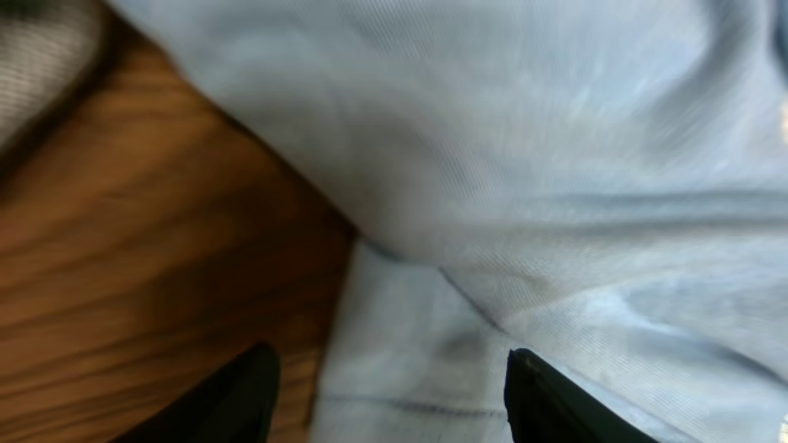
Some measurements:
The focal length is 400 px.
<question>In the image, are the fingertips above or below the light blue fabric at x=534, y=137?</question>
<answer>below</answer>
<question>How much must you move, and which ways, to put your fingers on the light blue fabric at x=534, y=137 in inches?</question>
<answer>right: 1.6, up: 1.7 and forward: 1.6</answer>
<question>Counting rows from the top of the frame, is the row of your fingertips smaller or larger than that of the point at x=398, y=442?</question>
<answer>smaller</answer>
